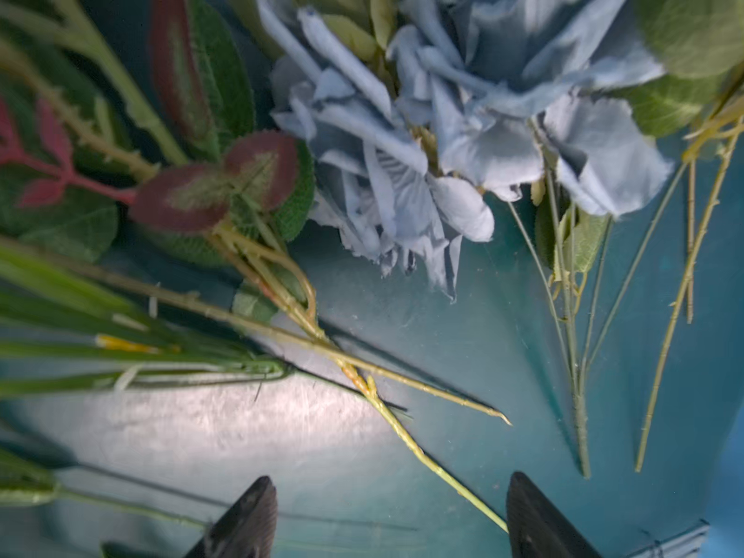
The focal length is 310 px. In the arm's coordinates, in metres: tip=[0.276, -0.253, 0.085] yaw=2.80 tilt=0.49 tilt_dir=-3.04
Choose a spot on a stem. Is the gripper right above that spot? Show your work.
Stem: pixel (654, 388)
Where the gripper would land: (329, 374)
Offset right in the image: about 0.299 m
Offset up in the image: about -0.075 m
Image right, in the arm's axes = (cos(yaw), sin(yaw)) = (cos(2.80), sin(2.80)) = (-0.942, 0.335)
Image up, in the arm's axes = (-sin(yaw), cos(yaw)) = (-0.335, -0.942)
Move = offset right * image right + offset up * image up = 0.299 * (-0.942, 0.335) + (-0.075) * (-0.335, -0.942) = (-0.257, 0.171) m
New position = tip + move = (0.276, -0.253) + (-0.257, 0.171) = (0.019, -0.082) m
Distance to move = sqrt((-0.257)^2 + 0.171^2) = 0.309 m
Lined up (within 0.02 m)? 0.309 >= 0.02, so no
